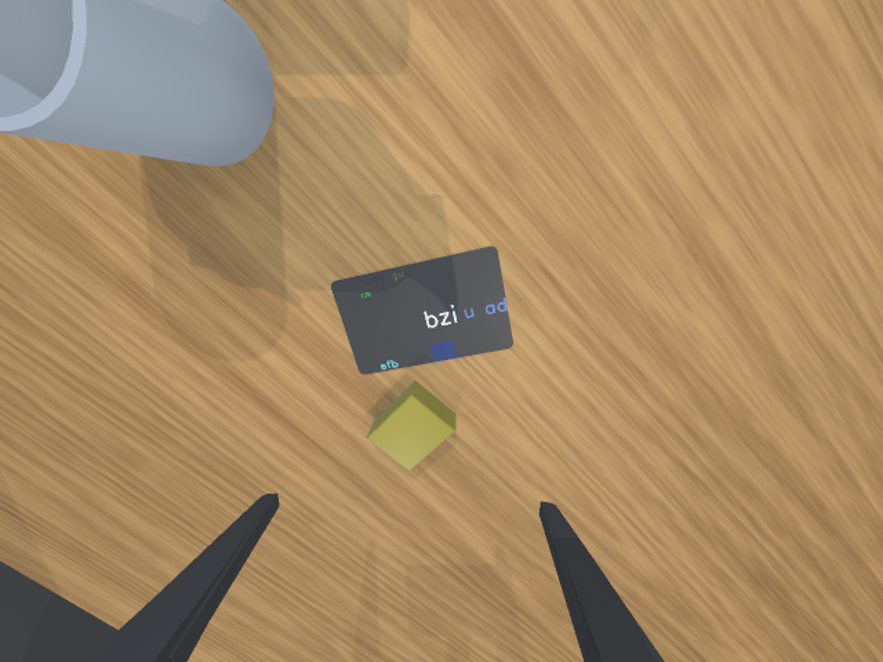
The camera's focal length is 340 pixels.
I'm trying to aim at pixel [668, 98] — tell me the sideways and up/down shift.
=> 0.100 m right; 0.123 m up
I'm trying to aim at pixel [138, 82] — tell me the sideways and up/down shift.
=> 0.074 m left; 0.111 m up
What is the fingertip distance to the card at [425, 311]?
=> 0.101 m
